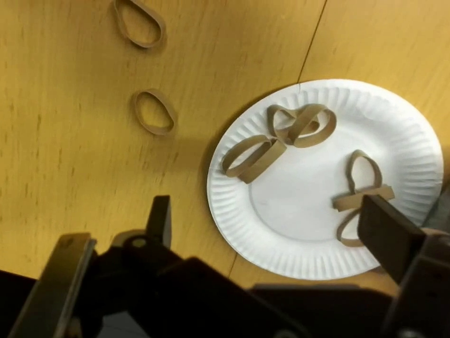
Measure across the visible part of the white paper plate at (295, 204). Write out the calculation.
Actual size ≈ 23.3 cm
Opposite edges: (241, 255), (404, 99)
Size in the image = √((404 - 241)² + (255 - 99)²) = 226 px
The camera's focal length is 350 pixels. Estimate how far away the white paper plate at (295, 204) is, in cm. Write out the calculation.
Depth = focal length · actual size / size in the image = 350 · 23.3 / 226 = 36.1 cm
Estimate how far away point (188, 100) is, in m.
0.343
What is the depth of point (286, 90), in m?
0.318
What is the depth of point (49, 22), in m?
0.325
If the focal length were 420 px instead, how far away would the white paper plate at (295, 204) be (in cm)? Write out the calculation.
Depth = focal length · actual size / size in the image = 420 · 23.3 / 226 = 43.3 cm
